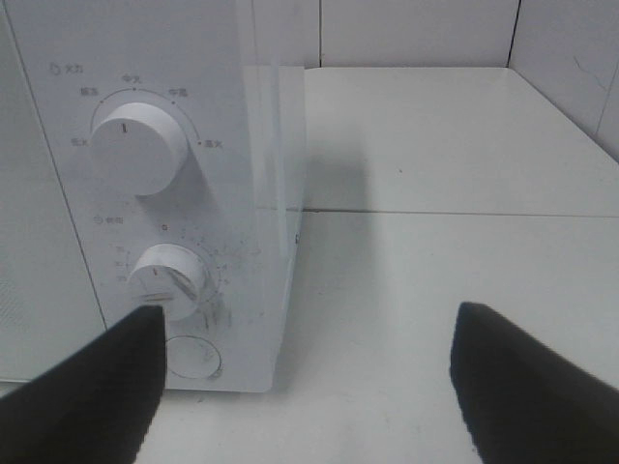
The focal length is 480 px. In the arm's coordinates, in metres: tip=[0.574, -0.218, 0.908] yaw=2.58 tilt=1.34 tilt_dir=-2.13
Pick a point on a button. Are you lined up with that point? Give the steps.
Button: at (194, 359)
Spot straight below the gripper: below the picture
Gap right in the picture ≈ -0.060 m
Gap up in the picture ≈ 0.107 m
Picture right, in the arm's axes = (cos(yaw), sin(yaw)) = (cos(2.58), sin(2.58)) = (-0.846, 0.533)
Picture up, in the arm's axes = (-sin(yaw), cos(yaw)) = (-0.533, -0.846)
Move = gap right × picture right + gap up × picture up = -0.060 × (-0.846, 0.533) + 0.107 × (-0.533, -0.846) = (-0.006, -0.123) m
Goal = tip + move = (0.574, -0.218) + (-0.006, -0.123) = (0.568, -0.341) m
Length of the move = √((-0.006)² + (-0.123)²) = 0.123 m
Lined up (within 0.02 m)? 0.123 ≥ 0.02, so no
